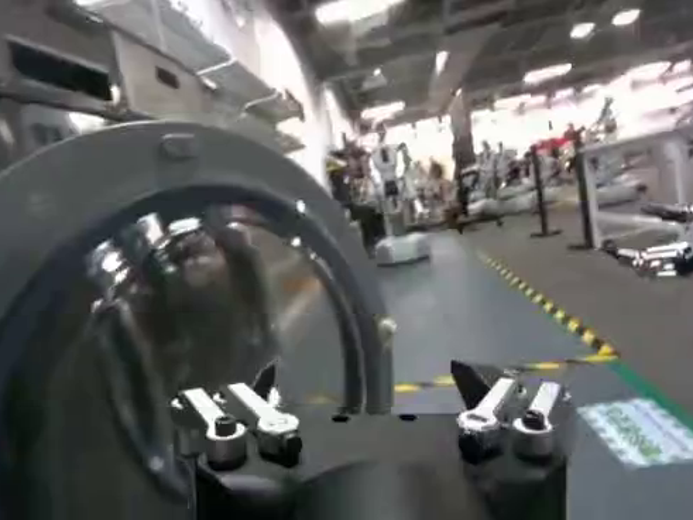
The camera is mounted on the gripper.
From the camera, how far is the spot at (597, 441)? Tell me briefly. Close to 118.0 cm.
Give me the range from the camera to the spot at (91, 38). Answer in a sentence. Its depth is about 55.5 cm.
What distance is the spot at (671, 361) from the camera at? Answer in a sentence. I'd say 152.6 cm.
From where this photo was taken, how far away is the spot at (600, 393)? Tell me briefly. Estimated at 142.3 cm.
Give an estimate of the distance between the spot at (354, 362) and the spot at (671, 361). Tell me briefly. Estimated: 141.3 cm.
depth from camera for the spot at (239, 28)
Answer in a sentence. It's roughly 440.3 cm from the lens.
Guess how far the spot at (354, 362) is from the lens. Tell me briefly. About 61.9 cm.
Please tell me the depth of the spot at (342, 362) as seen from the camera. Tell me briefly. Approximately 62.4 cm.
